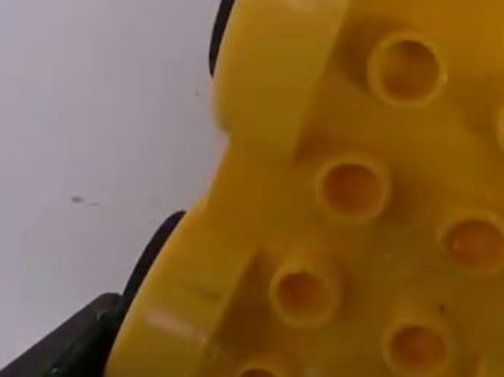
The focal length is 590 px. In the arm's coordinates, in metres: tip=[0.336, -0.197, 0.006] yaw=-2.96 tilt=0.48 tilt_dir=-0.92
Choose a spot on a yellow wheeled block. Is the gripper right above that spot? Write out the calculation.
Yellow wheeled block: pixel (500, 102)
Going straight down, the gripper lands at: (319, 328)
Offset right in the image: about 0.026 m
Offset up in the image: about 0.036 m
Image right, in the arm's axes = (cos(yaw), sin(yaw)) = (cos(-2.96), sin(-2.96)) = (-0.984, -0.181)
Image up, in the arm's axes = (-sin(yaw), cos(yaw)) = (0.181, -0.984)
Move = offset right * image right + offset up * image up = 0.026 * (-0.984, -0.181) + 0.036 * (0.181, -0.984) = (-0.019, -0.040) m
Target = tip + move = (0.336, -0.197) + (-0.019, -0.040) = (0.317, -0.237) m
Length of the move = sqrt((-0.019)^2 + (-0.040)^2) = 0.044 m
Lined up (within 0.02 m)? 0.044 >= 0.02, so no
